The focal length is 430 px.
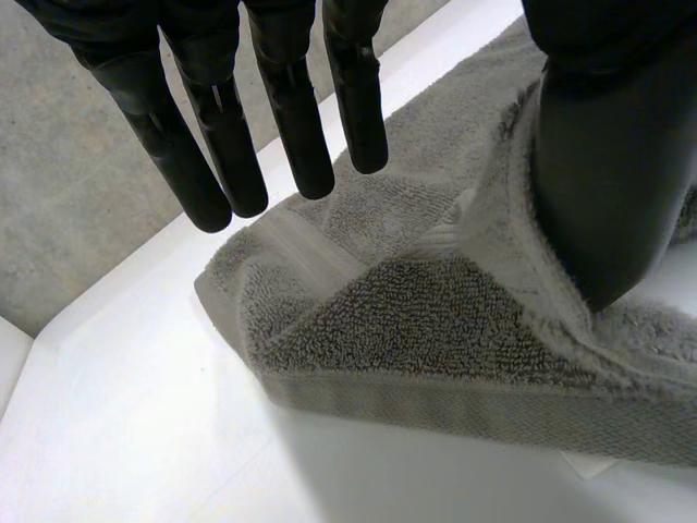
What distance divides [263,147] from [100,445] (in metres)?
0.521

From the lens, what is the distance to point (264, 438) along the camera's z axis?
202mm

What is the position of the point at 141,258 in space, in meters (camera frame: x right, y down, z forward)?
(-0.289, -0.009, 0.590)

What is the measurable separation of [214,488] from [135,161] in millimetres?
551

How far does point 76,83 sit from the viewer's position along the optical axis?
56.0 centimetres

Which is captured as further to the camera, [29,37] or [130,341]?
[29,37]

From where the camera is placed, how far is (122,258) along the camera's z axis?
64.2cm

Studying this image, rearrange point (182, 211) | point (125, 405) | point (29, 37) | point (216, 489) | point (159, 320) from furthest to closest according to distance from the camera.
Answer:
point (182, 211) > point (29, 37) > point (159, 320) > point (125, 405) > point (216, 489)

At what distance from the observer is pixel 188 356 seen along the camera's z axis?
0.978 feet

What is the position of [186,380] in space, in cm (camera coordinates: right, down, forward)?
(-10.5, 7.5, 27.6)

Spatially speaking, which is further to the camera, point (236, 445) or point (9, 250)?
point (9, 250)

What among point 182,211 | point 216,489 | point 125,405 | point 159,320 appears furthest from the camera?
point 182,211

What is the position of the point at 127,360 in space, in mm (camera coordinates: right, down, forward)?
(-182, 78, 348)

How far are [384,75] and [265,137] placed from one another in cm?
21.3

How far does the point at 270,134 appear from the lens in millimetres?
694

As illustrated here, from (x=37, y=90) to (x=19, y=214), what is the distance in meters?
0.163

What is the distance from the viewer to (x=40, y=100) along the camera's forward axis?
54.7 centimetres

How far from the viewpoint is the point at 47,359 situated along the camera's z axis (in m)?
0.481

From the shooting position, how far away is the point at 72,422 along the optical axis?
0.322m

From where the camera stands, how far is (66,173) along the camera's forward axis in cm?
58.3

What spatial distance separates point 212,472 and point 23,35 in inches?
23.64

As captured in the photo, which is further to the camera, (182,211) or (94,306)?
(182,211)

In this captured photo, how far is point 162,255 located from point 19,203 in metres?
0.225
